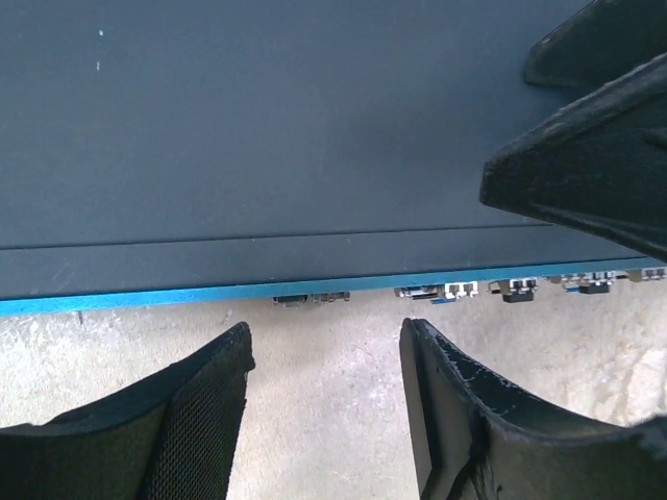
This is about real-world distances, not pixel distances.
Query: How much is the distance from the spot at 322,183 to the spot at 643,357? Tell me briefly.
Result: They're about 204 mm apart.
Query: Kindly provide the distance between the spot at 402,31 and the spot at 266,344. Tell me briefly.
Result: ~137 mm
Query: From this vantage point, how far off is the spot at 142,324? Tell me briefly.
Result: 187 mm from the camera.
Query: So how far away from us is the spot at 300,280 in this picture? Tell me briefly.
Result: Approximately 156 mm.
